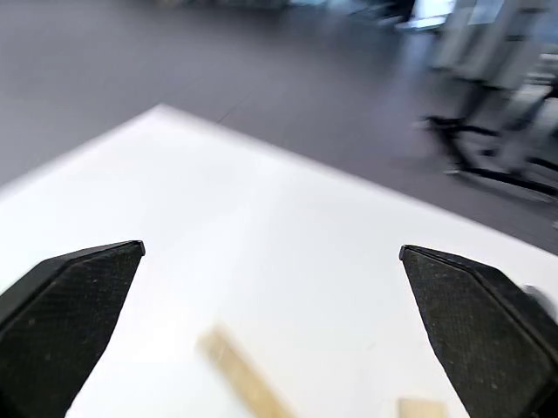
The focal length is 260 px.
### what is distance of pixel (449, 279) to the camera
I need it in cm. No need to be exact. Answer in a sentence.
The depth of pixel (449, 279) is 7cm.

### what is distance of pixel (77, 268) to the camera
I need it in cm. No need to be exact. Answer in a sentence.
The depth of pixel (77, 268) is 7cm.

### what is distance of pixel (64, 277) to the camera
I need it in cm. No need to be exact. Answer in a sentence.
The depth of pixel (64, 277) is 6cm.

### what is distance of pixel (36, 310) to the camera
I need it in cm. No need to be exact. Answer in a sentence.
The depth of pixel (36, 310) is 5cm.

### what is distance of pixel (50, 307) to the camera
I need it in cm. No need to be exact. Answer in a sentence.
The depth of pixel (50, 307) is 6cm.

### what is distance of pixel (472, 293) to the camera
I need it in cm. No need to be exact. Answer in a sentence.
The depth of pixel (472, 293) is 6cm.

